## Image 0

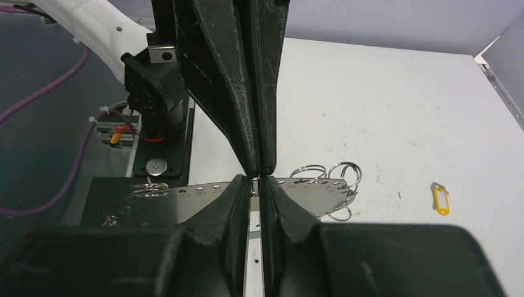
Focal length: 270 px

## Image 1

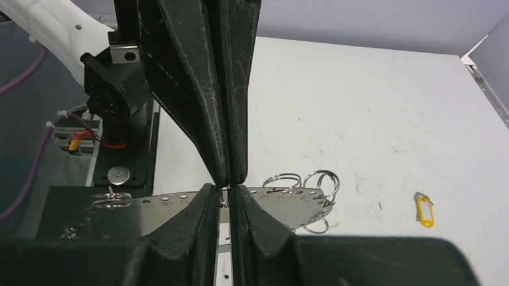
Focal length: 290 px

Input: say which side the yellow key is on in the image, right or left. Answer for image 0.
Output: Right.
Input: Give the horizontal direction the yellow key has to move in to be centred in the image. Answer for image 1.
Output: Left.
